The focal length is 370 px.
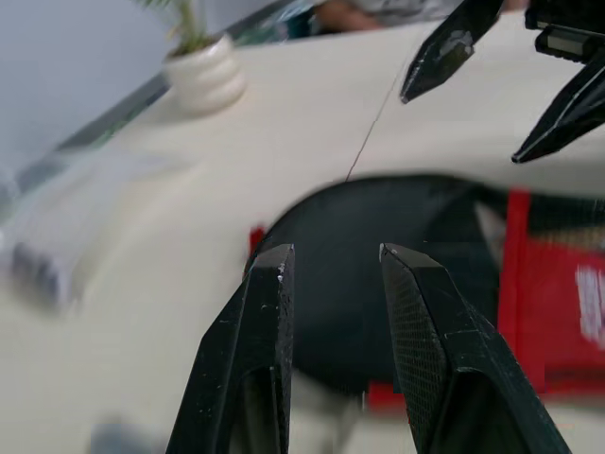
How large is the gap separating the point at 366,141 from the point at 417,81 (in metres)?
0.155

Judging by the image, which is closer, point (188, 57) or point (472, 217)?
point (472, 217)

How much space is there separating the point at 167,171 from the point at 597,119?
0.373 meters

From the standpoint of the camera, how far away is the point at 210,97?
49.4 centimetres

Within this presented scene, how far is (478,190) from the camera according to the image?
0.251 metres

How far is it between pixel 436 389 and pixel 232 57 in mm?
527

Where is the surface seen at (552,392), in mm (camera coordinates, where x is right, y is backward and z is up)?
(108, -157, -70)

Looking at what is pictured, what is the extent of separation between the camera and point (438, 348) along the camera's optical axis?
61 millimetres

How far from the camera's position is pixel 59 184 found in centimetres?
36.8

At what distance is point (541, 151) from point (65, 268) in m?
0.328

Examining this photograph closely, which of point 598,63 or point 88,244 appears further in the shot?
point 88,244

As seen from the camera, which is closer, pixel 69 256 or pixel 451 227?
pixel 451 227

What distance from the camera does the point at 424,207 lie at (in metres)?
0.255

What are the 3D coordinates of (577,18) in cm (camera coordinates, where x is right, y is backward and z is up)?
(13.4, -17.7, 10.3)

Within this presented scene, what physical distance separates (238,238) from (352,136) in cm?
16.1

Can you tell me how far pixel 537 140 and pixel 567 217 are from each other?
88mm

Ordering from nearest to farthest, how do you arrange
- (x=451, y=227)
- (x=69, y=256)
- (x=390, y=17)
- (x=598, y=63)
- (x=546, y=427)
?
(x=546, y=427) → (x=598, y=63) → (x=451, y=227) → (x=69, y=256) → (x=390, y=17)

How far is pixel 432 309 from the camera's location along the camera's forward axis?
0.220 ft

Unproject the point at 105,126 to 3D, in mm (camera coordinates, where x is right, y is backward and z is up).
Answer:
(-358, -674, 190)

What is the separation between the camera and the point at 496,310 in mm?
186

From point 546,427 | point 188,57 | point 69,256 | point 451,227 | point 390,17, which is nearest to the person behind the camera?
point 546,427

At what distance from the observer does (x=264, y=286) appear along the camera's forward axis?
0.073 metres

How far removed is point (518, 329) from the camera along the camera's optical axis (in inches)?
6.75
